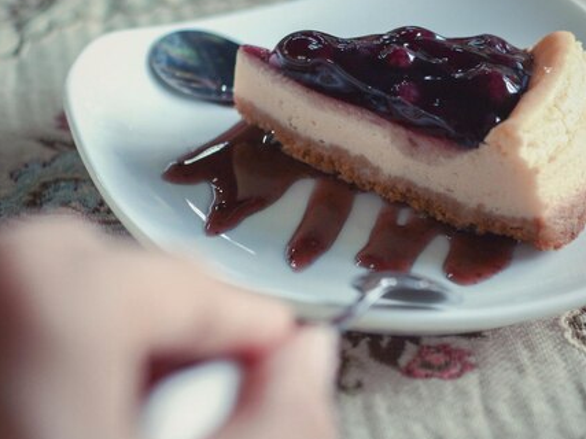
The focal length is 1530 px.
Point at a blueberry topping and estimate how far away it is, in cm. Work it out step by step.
Location: (415, 78)
Endpoints: (269, 56), (522, 92)
Span in pixels = √((522 − 269)² + (92 − 56)²) = 256 px
Physical span ≈ 7.1 cm
Depth = focal length × physical span ÷ span in pixels = 1530 × 7.1 ÷ 256 = 42.4 cm
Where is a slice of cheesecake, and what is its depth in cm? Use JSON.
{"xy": [443, 124], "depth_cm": 42.2}
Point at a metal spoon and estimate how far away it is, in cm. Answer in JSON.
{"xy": [217, 66], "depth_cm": 48.2}
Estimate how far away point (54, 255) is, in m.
0.303
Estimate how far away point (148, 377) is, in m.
0.303
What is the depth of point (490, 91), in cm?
41.9
